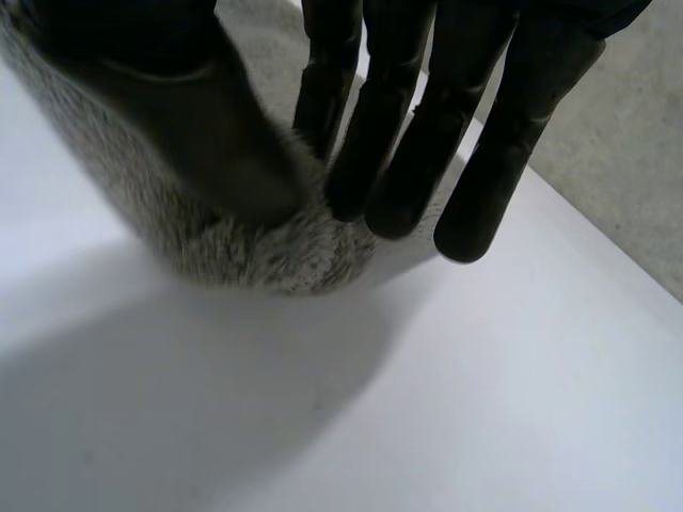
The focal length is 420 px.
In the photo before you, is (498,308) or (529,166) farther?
(529,166)

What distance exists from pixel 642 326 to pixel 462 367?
251 mm

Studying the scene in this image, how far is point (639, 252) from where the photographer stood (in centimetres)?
54.4

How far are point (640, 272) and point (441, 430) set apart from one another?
0.442 m

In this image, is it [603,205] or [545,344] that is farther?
[603,205]

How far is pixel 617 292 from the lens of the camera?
0.408 metres

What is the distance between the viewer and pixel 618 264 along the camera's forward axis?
0.485 meters

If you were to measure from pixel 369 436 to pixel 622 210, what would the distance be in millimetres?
516

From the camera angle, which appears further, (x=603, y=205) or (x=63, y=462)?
(x=603, y=205)

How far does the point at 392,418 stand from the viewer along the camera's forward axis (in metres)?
0.206

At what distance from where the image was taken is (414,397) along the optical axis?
21.9 centimetres

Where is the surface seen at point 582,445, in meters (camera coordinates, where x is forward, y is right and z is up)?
(0.252, 0.148, -0.117)

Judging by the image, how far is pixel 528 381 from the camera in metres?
0.262

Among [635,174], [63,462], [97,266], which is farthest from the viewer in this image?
[635,174]

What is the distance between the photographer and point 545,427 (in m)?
0.247

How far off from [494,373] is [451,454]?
0.064 metres

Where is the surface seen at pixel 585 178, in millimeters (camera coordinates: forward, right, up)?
(556, 330, 98)

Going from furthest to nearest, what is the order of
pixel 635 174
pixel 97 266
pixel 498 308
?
pixel 635 174
pixel 498 308
pixel 97 266

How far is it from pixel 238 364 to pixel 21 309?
0.092 meters

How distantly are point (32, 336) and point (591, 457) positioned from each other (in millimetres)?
301

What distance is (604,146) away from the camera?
0.534 meters

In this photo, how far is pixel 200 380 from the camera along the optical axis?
180mm

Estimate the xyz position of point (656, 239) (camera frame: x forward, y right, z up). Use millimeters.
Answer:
(530, 406, 17)
